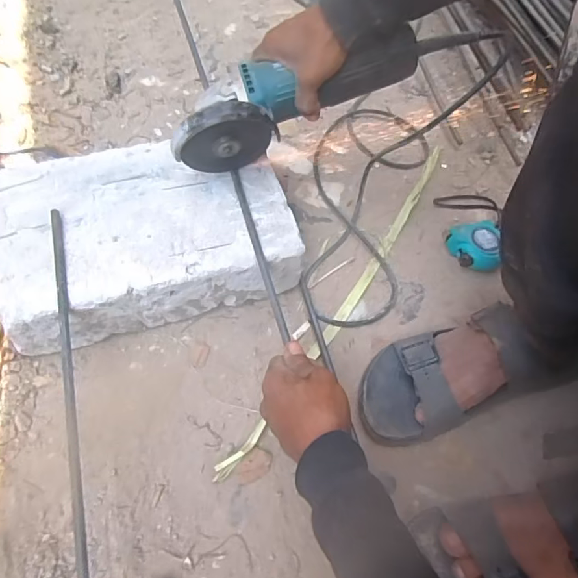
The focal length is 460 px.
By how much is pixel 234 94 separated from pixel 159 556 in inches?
17.93

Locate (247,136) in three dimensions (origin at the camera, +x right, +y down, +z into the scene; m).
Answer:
(-0.043, -0.157, 0.473)

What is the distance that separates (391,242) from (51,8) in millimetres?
769

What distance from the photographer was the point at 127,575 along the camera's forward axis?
42.7 cm

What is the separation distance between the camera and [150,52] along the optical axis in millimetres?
805

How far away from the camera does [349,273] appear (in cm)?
60.4

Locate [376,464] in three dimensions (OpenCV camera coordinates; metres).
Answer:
(0.094, 0.188, 0.497)

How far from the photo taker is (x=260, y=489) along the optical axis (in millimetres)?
475

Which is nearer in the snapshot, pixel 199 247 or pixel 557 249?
pixel 557 249

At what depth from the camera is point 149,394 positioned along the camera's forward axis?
0.511 m

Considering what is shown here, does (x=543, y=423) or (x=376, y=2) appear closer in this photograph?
(x=376, y=2)

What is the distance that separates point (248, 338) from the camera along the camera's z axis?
555 millimetres

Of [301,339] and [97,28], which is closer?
[301,339]

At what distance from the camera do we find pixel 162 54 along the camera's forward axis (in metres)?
0.803

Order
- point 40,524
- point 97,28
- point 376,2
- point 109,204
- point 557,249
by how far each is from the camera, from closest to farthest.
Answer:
point 557,249, point 376,2, point 40,524, point 109,204, point 97,28

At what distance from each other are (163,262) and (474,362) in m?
0.336

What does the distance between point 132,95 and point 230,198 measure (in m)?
0.352

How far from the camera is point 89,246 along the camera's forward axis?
48.6 centimetres

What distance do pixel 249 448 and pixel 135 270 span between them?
0.218m

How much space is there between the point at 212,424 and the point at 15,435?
0.198 meters

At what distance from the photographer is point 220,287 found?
1.679ft

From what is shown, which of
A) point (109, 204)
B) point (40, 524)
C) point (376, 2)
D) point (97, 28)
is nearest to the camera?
point (376, 2)

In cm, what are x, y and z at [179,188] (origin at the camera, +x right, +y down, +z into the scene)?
(-12.5, -11.5, 53.0)
